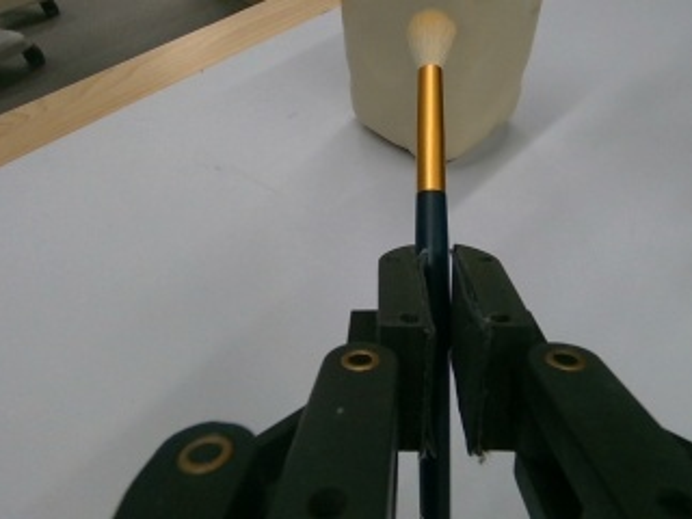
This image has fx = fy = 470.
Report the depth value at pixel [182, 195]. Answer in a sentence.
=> The image puts pixel [182, 195] at a depth of 10.6 inches.
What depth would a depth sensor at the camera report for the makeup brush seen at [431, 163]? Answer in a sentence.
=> The distance from the camera to the makeup brush seen at [431, 163] is 4.1 inches.
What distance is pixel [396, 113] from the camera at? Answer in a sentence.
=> Pixel [396, 113] lies at roughly 9.8 inches from the camera.
